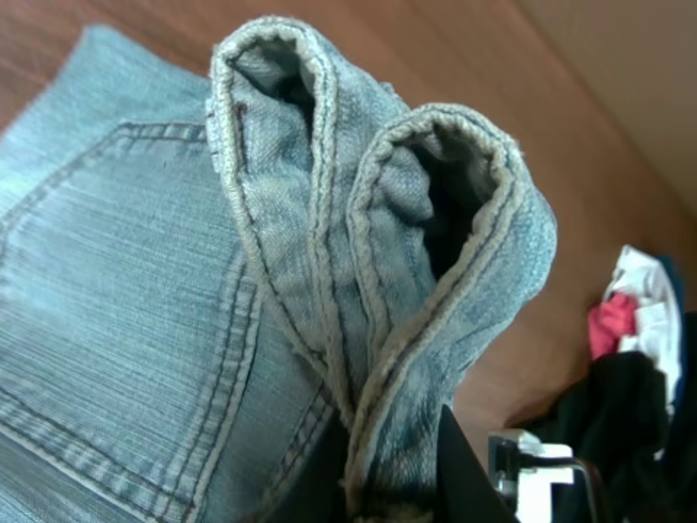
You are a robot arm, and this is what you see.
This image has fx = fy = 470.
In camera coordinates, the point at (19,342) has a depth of 0.210 m.
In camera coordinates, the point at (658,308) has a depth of 0.522 m.
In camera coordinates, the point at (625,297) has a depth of 0.526 m.
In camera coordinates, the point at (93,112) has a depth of 0.243 m.
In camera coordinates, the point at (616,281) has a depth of 0.537 m.
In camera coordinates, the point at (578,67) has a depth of 0.479 m.
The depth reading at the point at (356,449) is 0.074 m.
